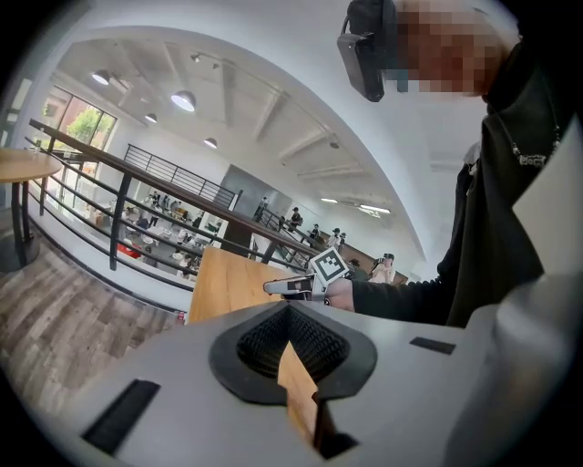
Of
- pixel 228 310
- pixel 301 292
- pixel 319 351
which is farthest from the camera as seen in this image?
pixel 228 310

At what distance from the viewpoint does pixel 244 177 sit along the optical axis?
4.11 meters

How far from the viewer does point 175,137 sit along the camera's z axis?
2835 mm

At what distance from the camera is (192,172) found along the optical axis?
3399mm

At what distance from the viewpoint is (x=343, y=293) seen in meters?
0.29

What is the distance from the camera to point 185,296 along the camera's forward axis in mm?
1008

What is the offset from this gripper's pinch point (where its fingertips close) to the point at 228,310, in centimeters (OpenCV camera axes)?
(-23.7, 21.9, 35.0)

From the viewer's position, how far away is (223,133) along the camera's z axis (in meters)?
3.19

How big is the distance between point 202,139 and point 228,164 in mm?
1086

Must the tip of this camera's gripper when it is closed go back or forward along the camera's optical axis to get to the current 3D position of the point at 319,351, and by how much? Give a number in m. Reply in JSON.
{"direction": "back", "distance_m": 0.036}

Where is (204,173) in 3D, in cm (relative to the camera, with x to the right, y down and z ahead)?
(-256.7, -194.3, 359.1)

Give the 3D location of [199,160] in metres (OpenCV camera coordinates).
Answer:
(-2.699, -2.302, 3.399)

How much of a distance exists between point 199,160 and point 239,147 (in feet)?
4.17

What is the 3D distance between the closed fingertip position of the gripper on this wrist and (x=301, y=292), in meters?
0.21

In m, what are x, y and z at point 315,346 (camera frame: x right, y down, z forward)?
(0.018, 0.072, 0.078)

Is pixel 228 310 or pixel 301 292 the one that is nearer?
pixel 301 292

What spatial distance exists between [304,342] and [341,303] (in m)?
0.24

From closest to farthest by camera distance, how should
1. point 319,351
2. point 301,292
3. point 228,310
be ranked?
point 319,351, point 301,292, point 228,310

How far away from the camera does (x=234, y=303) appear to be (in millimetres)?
513

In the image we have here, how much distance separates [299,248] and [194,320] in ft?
2.75

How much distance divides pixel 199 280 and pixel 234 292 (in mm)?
162

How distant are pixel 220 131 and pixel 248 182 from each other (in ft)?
5.74

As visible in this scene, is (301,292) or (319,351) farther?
(301,292)

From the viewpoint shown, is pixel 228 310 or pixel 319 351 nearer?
pixel 319 351

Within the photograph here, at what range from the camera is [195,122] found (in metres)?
2.72

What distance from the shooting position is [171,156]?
9.790 feet
